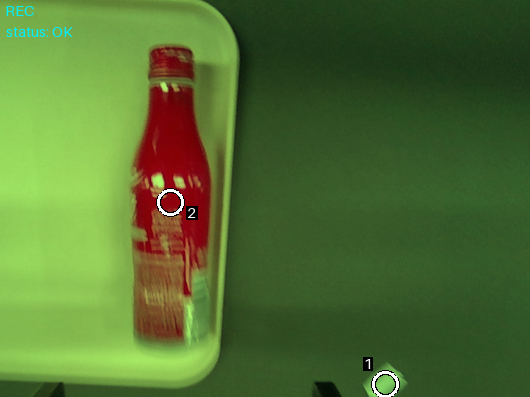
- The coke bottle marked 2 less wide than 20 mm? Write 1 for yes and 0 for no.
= 0
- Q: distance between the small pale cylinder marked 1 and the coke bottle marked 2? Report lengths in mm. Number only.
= 232
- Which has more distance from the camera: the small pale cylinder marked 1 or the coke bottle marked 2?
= small pale cylinder
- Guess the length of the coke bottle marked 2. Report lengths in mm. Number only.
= 186
